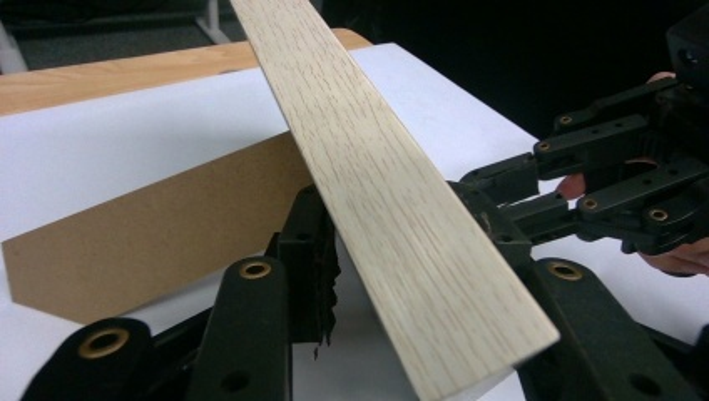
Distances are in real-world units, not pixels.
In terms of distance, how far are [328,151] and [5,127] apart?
1.124 ft

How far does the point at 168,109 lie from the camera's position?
34.3cm

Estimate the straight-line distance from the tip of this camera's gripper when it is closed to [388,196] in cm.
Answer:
4.1

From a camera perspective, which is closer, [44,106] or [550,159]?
[550,159]

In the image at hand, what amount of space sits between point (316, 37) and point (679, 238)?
0.163 metres

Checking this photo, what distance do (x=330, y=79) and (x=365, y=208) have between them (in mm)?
45

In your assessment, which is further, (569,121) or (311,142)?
(569,121)

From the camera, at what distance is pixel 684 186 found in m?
0.143

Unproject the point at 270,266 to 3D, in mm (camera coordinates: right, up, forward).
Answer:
(-17, -13, 74)

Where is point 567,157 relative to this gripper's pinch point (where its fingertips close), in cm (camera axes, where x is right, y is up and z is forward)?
(9.3, 2.8, 6.0)

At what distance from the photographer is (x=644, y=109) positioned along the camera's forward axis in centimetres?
17.3

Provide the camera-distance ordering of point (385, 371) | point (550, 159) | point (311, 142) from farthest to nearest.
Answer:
1. point (385, 371)
2. point (550, 159)
3. point (311, 142)

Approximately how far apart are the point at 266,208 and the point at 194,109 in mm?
208

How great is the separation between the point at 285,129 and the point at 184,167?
104 millimetres

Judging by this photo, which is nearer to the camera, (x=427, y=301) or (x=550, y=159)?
(x=427, y=301)

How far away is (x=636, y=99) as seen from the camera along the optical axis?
0.559 feet

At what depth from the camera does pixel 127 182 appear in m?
0.277

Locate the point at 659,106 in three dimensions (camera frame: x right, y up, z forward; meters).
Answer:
(0.137, 0.043, 0.161)

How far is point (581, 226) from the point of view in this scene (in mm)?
154

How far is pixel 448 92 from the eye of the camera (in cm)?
48.9

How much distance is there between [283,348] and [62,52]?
1788 mm

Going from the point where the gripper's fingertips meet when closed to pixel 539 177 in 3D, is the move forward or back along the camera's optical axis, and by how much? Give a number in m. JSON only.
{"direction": "forward", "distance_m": 0.065}

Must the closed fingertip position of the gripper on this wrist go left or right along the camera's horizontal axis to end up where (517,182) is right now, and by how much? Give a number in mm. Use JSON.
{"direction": "right", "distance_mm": 71}

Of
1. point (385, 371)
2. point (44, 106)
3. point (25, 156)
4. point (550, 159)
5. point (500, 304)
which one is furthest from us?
point (44, 106)

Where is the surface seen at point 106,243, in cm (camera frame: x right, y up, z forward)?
(-13.8, -2.3, 19.9)

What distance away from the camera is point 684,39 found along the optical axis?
0.145 meters

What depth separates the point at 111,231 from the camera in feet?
0.652
